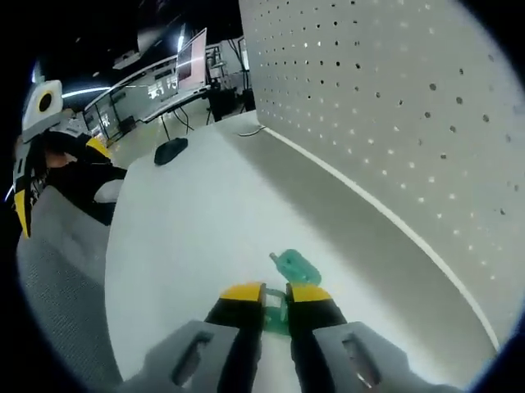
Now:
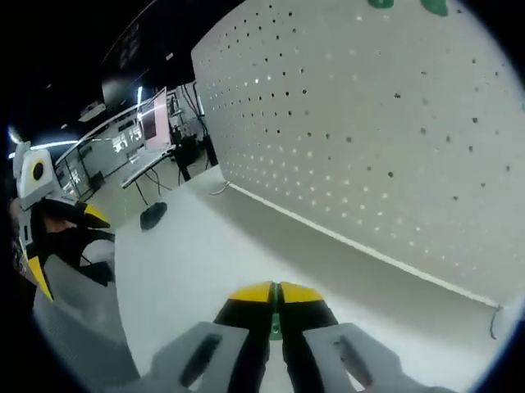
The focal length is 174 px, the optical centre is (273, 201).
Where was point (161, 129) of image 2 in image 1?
[196, 70]
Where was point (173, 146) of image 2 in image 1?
[208, 86]
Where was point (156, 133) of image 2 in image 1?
[190, 74]
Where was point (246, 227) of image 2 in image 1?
[275, 175]
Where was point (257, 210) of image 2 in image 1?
[292, 159]
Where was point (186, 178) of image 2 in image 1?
[217, 120]
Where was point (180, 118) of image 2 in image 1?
[221, 70]
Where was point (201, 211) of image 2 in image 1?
[225, 151]
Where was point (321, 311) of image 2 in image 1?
on the gripper
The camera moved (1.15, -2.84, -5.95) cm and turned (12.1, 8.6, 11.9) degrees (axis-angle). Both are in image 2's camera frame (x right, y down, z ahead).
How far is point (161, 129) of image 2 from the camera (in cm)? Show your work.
Match in image 1: (196, 70)
Lens distortion: too large to triangulate
Depth ≈ 56.0 cm
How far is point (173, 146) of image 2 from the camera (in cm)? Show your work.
Match in image 1: (208, 86)
Lens distortion: too large to triangulate
Depth ≈ 56.5 cm
